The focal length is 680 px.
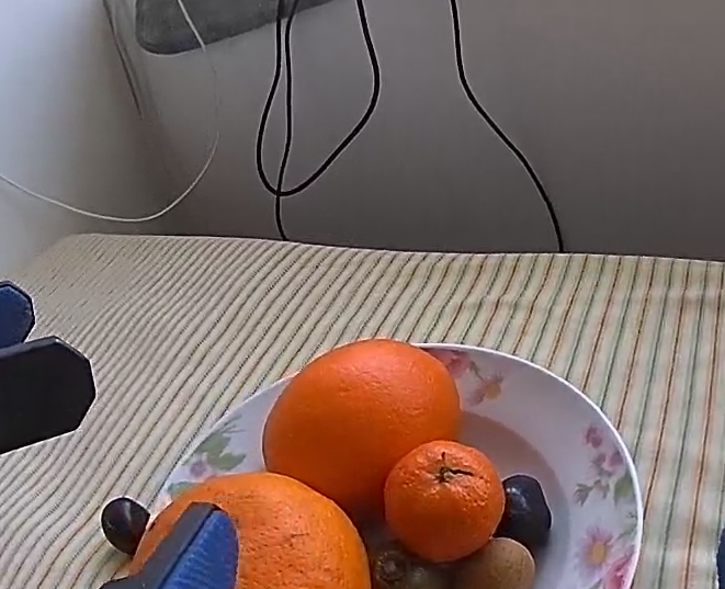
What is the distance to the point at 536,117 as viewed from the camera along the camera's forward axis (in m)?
0.475

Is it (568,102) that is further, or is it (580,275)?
(568,102)

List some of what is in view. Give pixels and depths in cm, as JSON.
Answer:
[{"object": "tangerine", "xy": [443, 499], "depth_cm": 18.9}, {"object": "dark fruit", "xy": [125, 521], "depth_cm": 26.4}, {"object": "flowered white bowl", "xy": [611, 519], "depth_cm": 19.7}]

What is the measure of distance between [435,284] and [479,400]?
122mm

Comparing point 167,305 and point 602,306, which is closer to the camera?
point 602,306

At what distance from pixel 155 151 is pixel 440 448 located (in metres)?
0.580

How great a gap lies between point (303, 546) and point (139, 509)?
0.131 m

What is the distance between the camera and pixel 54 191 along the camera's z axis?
591 mm

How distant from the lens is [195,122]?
0.620 metres

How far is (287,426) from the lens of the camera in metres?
0.227

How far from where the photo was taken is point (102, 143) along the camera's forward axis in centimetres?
63.5

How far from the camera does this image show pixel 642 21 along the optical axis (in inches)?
15.72

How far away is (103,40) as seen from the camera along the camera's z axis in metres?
0.615

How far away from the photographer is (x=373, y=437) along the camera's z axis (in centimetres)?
21.6

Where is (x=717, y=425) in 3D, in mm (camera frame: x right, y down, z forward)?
(146, 53, 248)

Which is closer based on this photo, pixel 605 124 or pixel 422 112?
pixel 605 124

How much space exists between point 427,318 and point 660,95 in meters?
0.237

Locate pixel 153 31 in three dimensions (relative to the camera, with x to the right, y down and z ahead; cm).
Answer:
(-20.4, -24.6, 58.4)
